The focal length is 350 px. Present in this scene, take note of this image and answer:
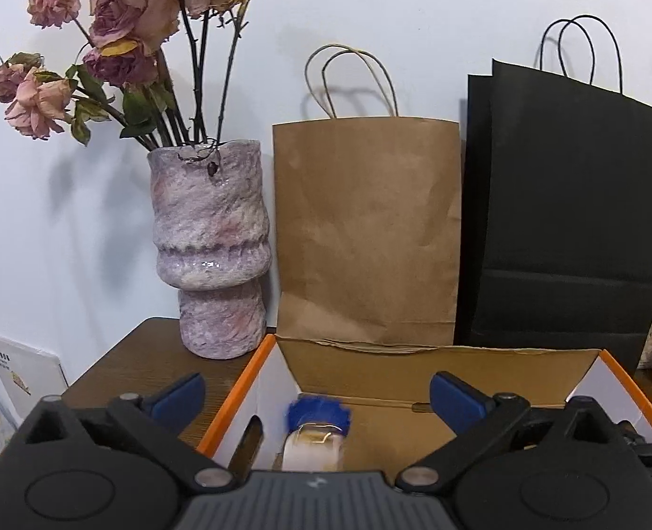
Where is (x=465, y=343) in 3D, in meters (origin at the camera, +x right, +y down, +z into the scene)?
(0.146, 0.080, 0.342)

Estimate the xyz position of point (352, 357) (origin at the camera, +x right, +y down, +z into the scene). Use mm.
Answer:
(23, 82, 304)

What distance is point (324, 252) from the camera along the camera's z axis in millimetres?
384

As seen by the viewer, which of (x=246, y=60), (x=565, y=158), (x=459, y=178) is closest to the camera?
(x=565, y=158)

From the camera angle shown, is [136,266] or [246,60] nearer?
[246,60]

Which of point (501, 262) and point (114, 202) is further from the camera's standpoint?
point (114, 202)

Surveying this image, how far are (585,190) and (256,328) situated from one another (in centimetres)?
39.1

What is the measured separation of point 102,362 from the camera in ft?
1.199

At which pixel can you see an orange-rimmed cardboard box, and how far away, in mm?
[232,397], 220 mm

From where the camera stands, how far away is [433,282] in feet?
1.186

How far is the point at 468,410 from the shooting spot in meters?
0.101

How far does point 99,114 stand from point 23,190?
0.412 m

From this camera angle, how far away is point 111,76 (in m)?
0.221

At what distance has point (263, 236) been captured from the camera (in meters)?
0.375

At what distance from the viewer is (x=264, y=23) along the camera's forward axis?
0.366 m

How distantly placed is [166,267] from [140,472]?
32.3 centimetres

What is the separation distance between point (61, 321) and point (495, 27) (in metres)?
0.890

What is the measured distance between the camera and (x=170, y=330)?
453 millimetres

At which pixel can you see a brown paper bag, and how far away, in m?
(367, 227), 0.364 m
